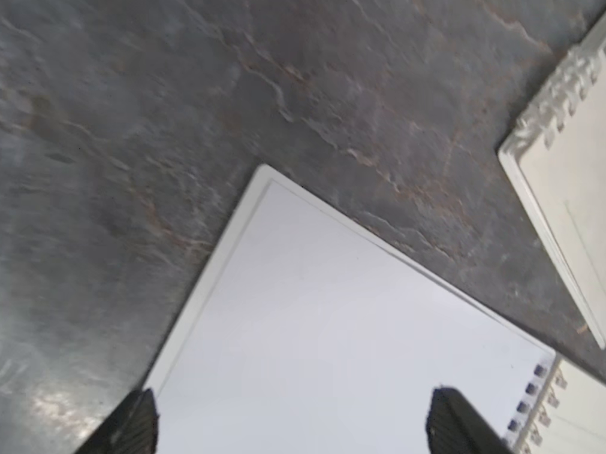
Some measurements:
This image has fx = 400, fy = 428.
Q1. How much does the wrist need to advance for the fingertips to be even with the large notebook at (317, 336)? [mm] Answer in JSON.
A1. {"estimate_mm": 51}

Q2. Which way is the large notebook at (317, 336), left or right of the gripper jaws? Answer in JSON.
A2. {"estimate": "right"}

